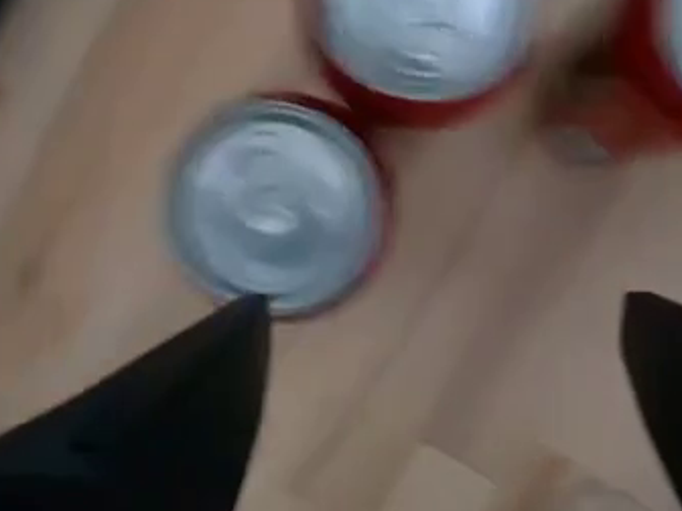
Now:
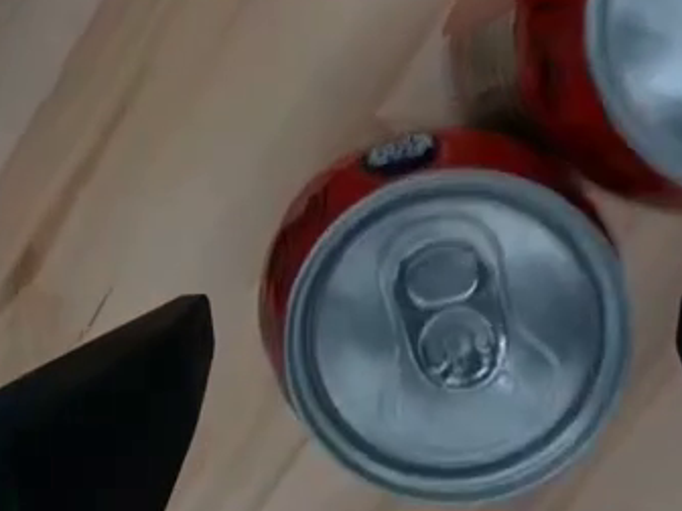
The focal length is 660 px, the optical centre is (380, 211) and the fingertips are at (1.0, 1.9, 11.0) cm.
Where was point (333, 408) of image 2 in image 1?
[202, 261]
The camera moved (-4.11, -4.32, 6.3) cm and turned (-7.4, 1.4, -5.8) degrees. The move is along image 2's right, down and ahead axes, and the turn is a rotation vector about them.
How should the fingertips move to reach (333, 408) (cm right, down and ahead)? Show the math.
In image 1: (202, 261)
Lens distortion: small
With the camera's turn undone = (202, 261) rotated by (7.4, -1.4, 5.8) degrees = (185, 157)
Shift in y = 157 - 408 = -251 px
Pixels from centre = 157 - 211 = -54 px
Depth = (focal length · move down - pixels from centre · move ahead) / shift = (660 · (-4.32) - (-54) · 6.3) / (-251) = (-2851.2 - (-340.2)) / (-251) = -2511 / (-251) = 10.0 cm
Right of the camera = (x - centre x) · depth / focal length = (333 - 380) · 10.0 / 660 = -0.7 cm
Down from the camera = (y - centre y) · depth / focal length = (408 - 211) · 10.0 / 660 = 3.0 cm
Offset = (right, down, depth) - fingertips = (-0.7, 3.0, 10.0) - (1.0, 1.9, 11.0) = (-1.7, 1.1, -1.0) cm
Between the fingers? yes
